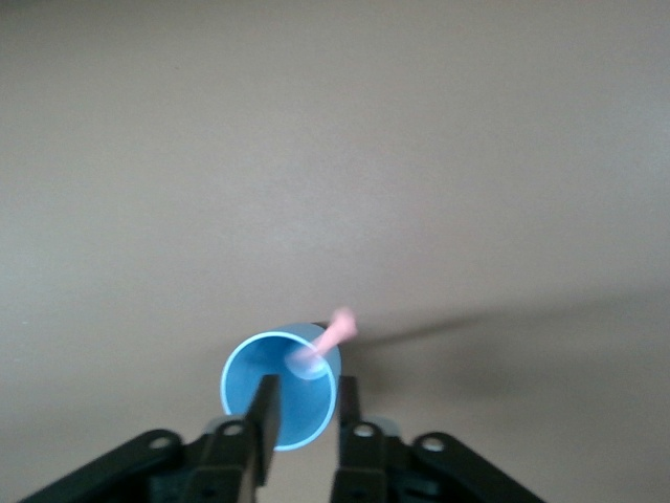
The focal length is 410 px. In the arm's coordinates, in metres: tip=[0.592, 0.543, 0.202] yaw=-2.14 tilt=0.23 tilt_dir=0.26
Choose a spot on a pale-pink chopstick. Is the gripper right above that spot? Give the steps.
Pale-pink chopstick: at (332, 337)
Going straight down, the gripper lands at: (362, 327)
Offset right in the image: about -0.026 m
Offset up in the image: about -0.008 m
Image right, in the arm's axes = (cos(yaw), sin(yaw)) = (cos(-2.14), sin(-2.14)) = (-0.539, -0.842)
Image up, in the arm's axes = (-sin(yaw), cos(yaw)) = (0.842, -0.539)
Move = offset right * image right + offset up * image up = -0.026 * (-0.539, -0.842) + (-0.008) * (0.842, -0.539) = (0.007, 0.026) m
Target = tip + move = (0.592, 0.543) + (0.007, 0.026) = (0.599, 0.569) m
Distance to move = sqrt(0.007^2 + 0.026^2) = 0.027 m
Lined up (within 0.02 m)? 0.027 >= 0.02, so no
